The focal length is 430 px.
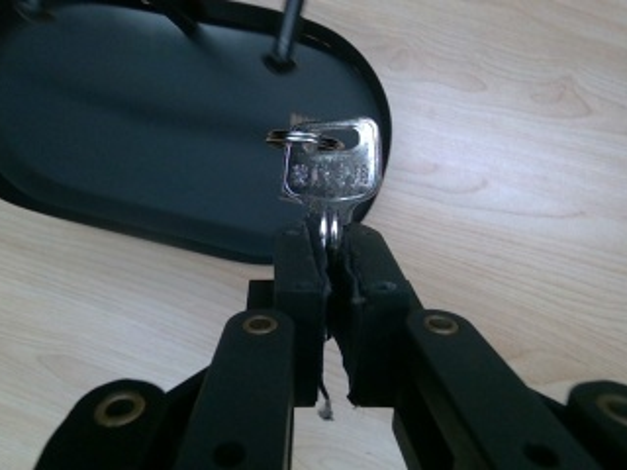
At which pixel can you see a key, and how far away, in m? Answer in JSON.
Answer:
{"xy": [330, 177], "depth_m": 0.102}

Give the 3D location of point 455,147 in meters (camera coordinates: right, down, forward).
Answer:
(0.092, -0.057, 0.283)

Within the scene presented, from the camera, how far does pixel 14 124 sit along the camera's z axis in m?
0.288

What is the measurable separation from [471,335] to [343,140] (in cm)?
5.3

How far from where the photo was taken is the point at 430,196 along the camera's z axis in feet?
0.940

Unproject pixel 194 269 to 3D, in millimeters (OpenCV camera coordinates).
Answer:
(-84, 24, 296)

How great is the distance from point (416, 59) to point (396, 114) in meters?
0.037

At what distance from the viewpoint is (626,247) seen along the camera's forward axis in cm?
28.6

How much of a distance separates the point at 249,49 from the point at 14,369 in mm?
291

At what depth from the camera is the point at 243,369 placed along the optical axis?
0.204ft

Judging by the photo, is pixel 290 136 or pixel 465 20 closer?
pixel 290 136

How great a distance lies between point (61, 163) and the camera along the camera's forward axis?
29.0cm

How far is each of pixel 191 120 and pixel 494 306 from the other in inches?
9.45

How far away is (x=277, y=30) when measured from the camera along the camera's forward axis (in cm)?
27.4

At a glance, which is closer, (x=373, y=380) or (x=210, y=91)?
(x=373, y=380)

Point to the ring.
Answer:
(300, 138)

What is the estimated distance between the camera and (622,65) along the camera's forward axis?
0.904 feet

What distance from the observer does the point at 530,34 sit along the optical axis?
0.902 feet

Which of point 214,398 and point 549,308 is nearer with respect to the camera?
point 214,398
